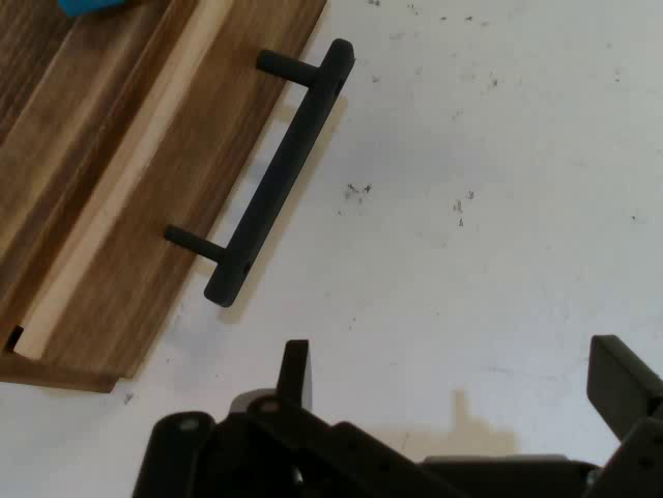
- the surface at [11, 380] range from camera (inches): 12.8
- the surface at [636, 73] distance from viewpoint (inches): 16.7
- depth reading for the surface at [94, 298] (inches): 13.3
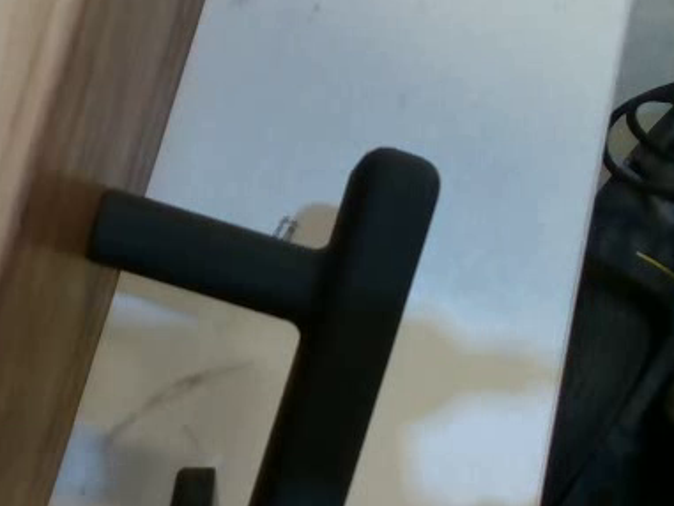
- the surface at [324, 66] range from camera (inches): 10.1
- the surface at [506, 89] distance from viewpoint (inches): 10.1
- depth reading for the surface at [513, 153] (inches): 10.1
